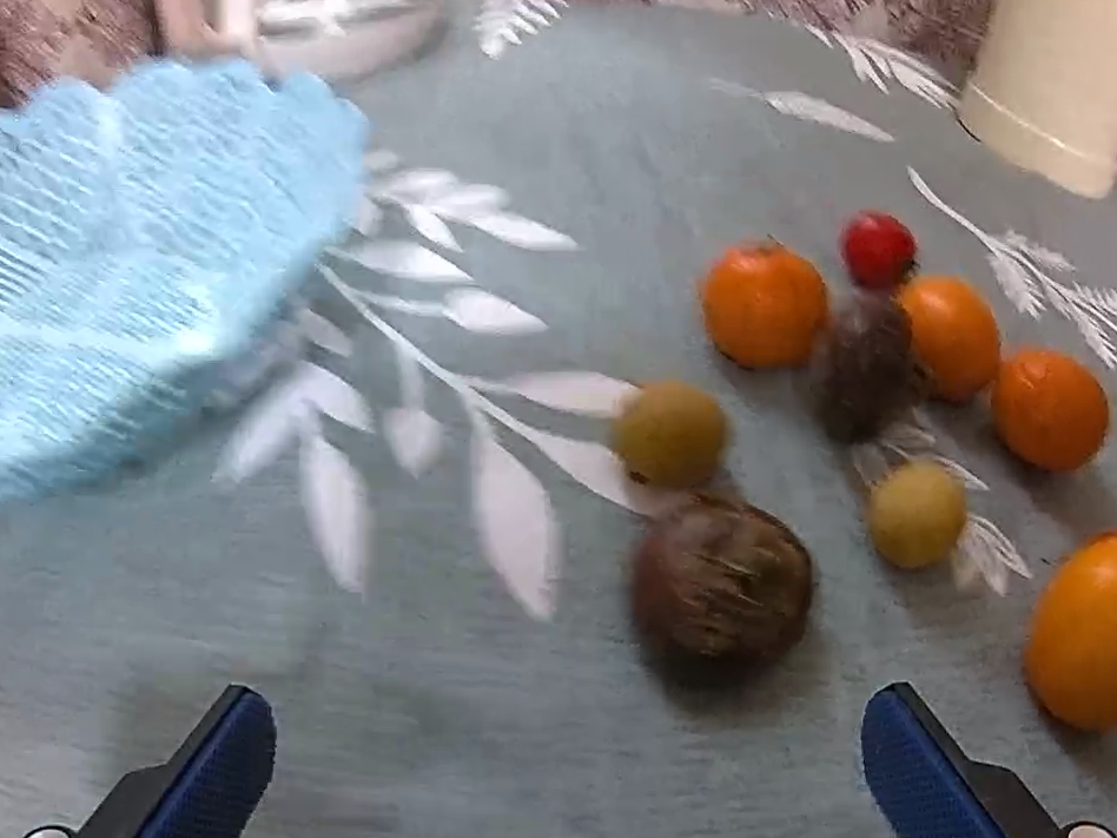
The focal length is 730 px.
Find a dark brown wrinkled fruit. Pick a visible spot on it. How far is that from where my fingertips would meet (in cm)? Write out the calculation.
Where the fingertips would meet: pixel (561, 679), depth ≈ 13.1 cm
Dark brown wrinkled fruit: pixel (722, 575), depth ≈ 14.2 cm
Ahead = object depth - fingertip depth = 14.2 - 13.1 = 1.1 cm
Right of the fingertips ≈ 3.2 cm
Down from the fingertips ≈ -1.8 cm
Distance = sqrt(ahead^2 + right^2 + down^2) = sqrt(1.1^2 + 3.2^2 + (-1.8)^2) = 3.8 cm
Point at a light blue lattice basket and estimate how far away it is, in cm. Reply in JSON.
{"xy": [22, 310], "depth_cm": 20.6}
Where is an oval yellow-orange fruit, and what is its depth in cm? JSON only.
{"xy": [1102, 624], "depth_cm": 12.5}
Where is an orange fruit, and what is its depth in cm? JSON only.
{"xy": [1050, 406], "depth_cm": 17.5}
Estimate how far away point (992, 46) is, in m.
0.353
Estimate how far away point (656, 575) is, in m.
0.145
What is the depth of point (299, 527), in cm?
16.7
